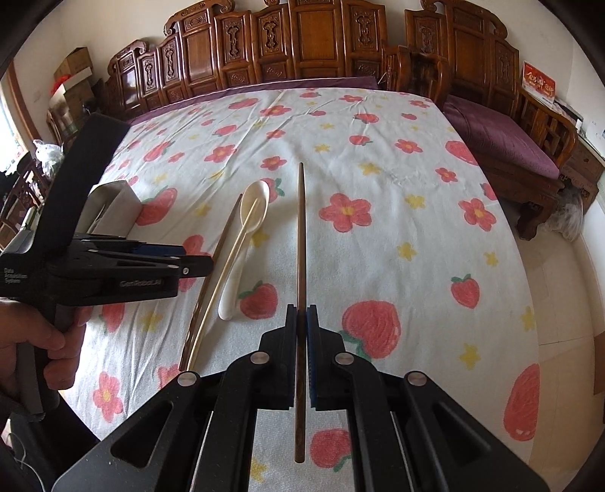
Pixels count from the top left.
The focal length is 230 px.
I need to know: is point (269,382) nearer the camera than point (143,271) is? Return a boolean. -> true
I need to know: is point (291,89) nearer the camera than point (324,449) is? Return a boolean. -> false
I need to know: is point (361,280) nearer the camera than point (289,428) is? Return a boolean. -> false
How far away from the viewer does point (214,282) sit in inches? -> ~8.3 inches
